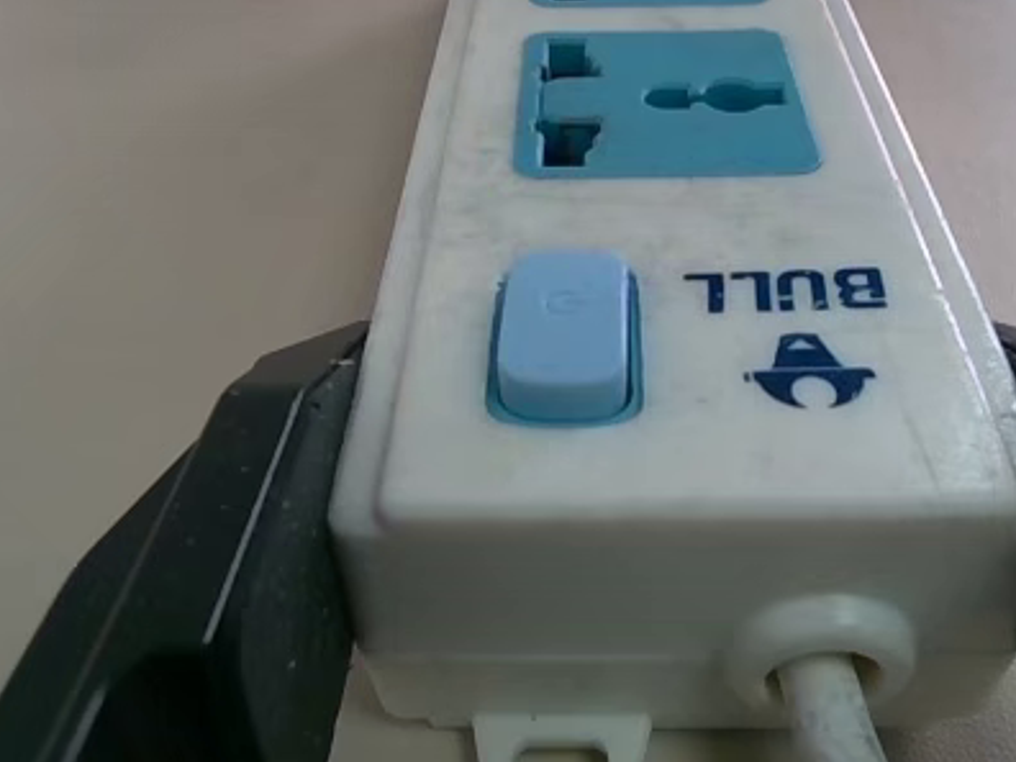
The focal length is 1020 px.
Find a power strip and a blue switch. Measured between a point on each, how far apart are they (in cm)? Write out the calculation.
Power strip: at (691, 434), depth ~ 7.9 cm
Blue switch: at (565, 363), depth ~ 8.0 cm
Difference in the image plane ~ 1.1 cm
Depth difference = 8.0 - 7.9 = 0.1 cm
Total distance = sqrt(difference in the image plane**2 + depth difference**2) = sqrt(1.1**2 + 0.1**2) = 1.1 cm
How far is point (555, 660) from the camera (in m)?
0.09
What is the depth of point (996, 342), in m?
0.09
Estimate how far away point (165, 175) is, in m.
0.16
